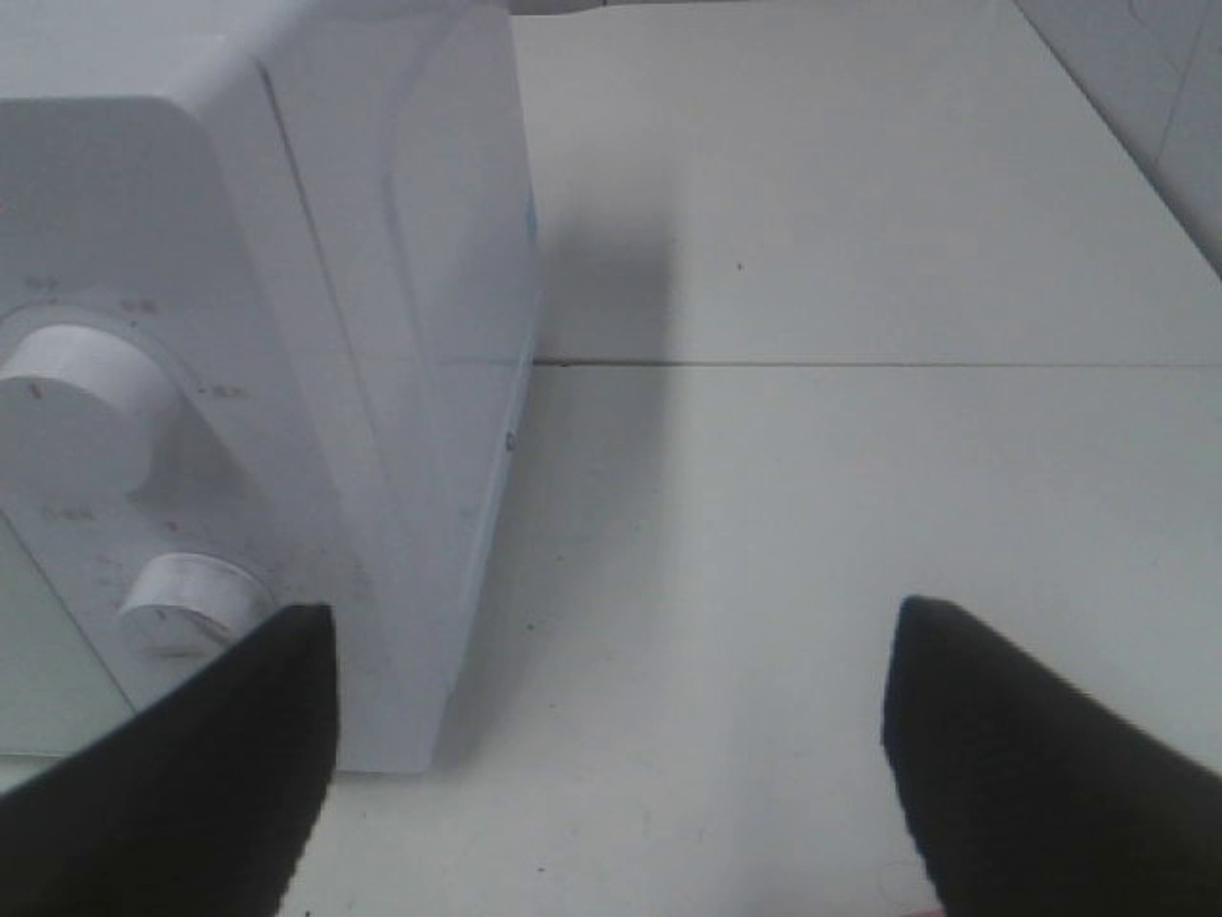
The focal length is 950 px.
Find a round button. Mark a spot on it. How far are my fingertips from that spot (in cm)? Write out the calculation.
Where the fingertips would meet: at (612, 670), depth ≈ 12.0 cm
Round button: at (90, 405), depth ≈ 20.1 cm
Ahead = object depth - fingertip depth = 20.1 - 12.0 = 8.1 cm
Right of the fingertips ≈ -10.9 cm
Down from the fingertips ≈ -3.5 cm
Distance = √(ahead² + right² + down²) = √(8.1² + (-10.9)² + (-3.5)²) = 14.0 cm
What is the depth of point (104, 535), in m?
0.254
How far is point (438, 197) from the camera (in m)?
0.323
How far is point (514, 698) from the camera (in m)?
0.365
